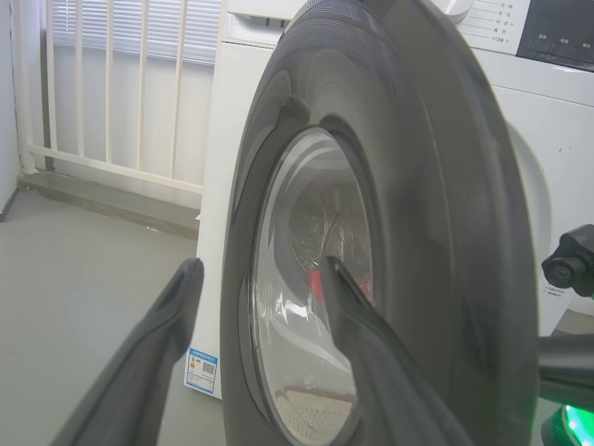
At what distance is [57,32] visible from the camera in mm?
1378

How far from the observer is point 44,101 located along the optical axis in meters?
1.497

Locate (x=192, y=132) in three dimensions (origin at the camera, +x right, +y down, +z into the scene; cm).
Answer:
(-50.7, -44.4, 144.6)

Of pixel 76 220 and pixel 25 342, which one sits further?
pixel 76 220

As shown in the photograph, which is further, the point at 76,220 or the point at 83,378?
the point at 76,220

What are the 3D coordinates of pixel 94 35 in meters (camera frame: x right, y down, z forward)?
(-0.971, -0.910, 1.356)

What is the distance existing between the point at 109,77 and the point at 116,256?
2.989 ft

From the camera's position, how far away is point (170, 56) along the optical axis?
1.338 m

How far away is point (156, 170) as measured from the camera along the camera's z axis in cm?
154.1

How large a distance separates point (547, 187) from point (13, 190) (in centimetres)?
218.0

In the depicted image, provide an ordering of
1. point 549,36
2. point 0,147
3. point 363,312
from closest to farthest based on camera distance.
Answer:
point 363,312, point 549,36, point 0,147

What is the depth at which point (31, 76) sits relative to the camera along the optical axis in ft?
4.714

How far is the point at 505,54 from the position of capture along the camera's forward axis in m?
0.415

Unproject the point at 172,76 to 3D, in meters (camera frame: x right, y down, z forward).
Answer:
(-0.577, -0.683, 1.366)

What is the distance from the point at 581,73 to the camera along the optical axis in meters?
0.405

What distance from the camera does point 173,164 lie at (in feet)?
4.927

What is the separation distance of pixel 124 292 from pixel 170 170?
74.7 cm

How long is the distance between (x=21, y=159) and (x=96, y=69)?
0.741m

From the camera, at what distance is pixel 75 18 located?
4.414 ft

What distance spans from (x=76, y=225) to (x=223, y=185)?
1310mm

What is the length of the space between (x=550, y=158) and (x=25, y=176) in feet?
7.590

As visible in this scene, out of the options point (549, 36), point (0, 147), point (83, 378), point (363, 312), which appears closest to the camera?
point (363, 312)
